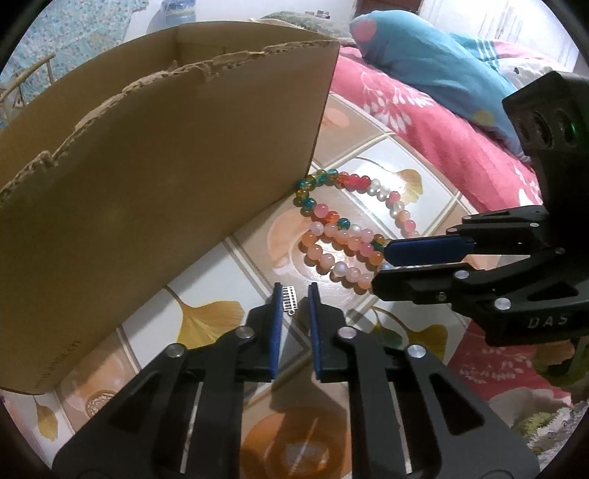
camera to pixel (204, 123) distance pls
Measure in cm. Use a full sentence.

The z-distance from the camera to pixel (204, 123) is 7.0 cm.

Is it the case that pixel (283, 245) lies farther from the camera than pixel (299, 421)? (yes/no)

Yes.

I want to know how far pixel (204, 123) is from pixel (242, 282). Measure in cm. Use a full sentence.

Pixel (204, 123) and pixel (242, 282) sit about 9.0 cm from each other.

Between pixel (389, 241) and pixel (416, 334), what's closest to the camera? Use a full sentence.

Looking at pixel (389, 241) and pixel (416, 334), what sits nearer the lens is pixel (416, 334).

